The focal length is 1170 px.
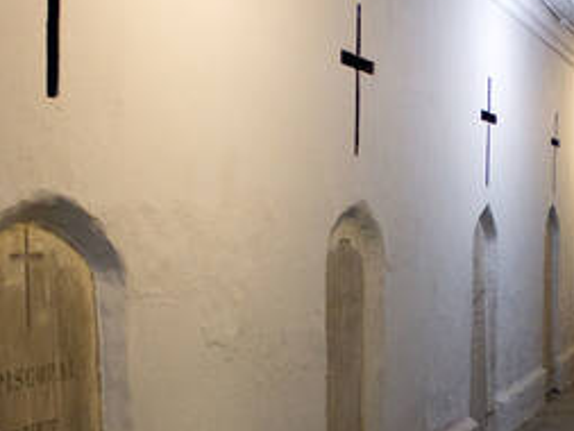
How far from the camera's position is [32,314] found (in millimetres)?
4140

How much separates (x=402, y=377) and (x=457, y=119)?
7.44 ft

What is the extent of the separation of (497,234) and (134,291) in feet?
21.3

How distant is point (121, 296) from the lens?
4.57 m

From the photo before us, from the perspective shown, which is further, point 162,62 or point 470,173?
point 470,173

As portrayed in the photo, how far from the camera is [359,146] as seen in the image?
6.97 metres

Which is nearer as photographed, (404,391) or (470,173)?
(404,391)

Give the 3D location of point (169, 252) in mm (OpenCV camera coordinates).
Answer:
(-486, 157, 4875)

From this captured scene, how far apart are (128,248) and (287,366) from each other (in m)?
1.66

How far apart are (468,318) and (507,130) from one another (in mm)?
2140

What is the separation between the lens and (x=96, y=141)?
4.37 metres

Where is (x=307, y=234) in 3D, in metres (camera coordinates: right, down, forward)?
(0.11, 0.10, 6.23)

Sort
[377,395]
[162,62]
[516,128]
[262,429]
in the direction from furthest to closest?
[516,128], [377,395], [262,429], [162,62]

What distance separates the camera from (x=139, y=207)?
4658 millimetres

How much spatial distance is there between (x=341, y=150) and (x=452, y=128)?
2493mm

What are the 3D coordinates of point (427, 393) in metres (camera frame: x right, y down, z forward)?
(1.02, 1.28, 8.37)

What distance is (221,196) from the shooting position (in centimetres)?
532

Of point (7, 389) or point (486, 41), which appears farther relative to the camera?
point (486, 41)

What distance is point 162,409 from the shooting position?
484 cm

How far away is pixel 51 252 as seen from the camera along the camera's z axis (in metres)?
4.25

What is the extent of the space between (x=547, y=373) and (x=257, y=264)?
842 cm

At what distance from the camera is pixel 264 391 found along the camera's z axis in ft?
18.8

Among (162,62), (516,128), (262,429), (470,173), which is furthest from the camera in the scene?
(516,128)
